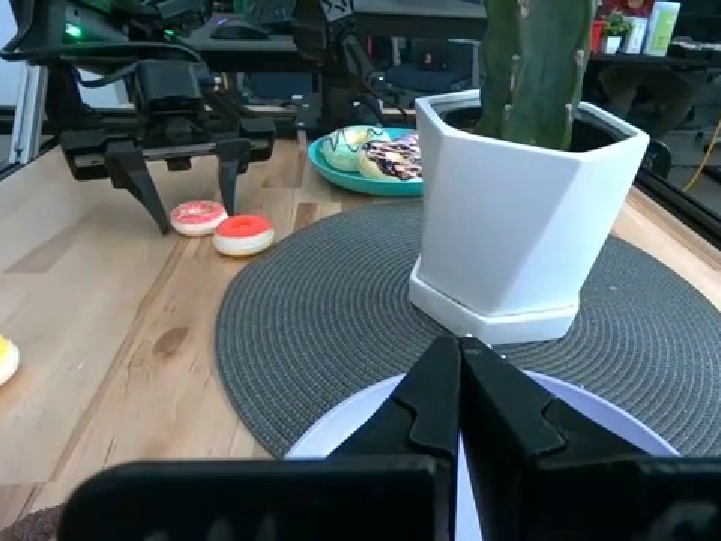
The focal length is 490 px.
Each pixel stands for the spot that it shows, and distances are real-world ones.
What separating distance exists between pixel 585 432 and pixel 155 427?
26.2 cm

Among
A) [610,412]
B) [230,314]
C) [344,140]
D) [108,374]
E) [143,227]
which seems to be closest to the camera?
[610,412]

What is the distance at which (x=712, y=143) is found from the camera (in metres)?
2.745

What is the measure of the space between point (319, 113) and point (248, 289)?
0.434 meters

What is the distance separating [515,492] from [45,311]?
15.22 inches

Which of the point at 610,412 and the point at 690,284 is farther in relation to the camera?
the point at 690,284

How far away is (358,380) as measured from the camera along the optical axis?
298 mm

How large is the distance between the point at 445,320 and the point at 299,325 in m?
0.102

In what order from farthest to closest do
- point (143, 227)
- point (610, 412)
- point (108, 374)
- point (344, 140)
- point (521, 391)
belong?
point (344, 140) → point (143, 227) → point (108, 374) → point (610, 412) → point (521, 391)

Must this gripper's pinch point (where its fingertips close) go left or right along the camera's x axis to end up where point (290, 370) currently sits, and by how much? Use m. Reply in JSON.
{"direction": "left", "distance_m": 0.064}

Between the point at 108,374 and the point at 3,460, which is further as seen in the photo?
the point at 108,374

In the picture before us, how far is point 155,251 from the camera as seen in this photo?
1.438 feet

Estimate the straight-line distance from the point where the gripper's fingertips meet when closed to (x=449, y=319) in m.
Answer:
0.235

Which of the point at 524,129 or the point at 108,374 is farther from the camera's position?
the point at 108,374

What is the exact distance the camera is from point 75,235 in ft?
1.526

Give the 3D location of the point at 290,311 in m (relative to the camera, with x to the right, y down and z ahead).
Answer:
(-0.049, 0.030, 0.360)

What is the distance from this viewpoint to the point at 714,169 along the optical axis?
267.6cm

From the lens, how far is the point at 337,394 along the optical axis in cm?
28.9

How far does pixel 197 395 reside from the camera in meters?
0.292

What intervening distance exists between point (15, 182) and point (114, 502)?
25.56 inches

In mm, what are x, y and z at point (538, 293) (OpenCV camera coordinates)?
(116, 15, 308)

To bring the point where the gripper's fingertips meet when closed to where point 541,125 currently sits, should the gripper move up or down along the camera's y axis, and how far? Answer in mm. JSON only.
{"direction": "up", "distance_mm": 102}

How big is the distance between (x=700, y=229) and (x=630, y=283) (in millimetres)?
154

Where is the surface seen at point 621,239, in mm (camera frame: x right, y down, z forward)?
(255, -30, 452)

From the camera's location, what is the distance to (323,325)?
0.346m

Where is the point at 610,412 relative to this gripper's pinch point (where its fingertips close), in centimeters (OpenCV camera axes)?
(11.1, 5.6, 13.8)

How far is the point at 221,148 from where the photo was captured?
46.8 centimetres
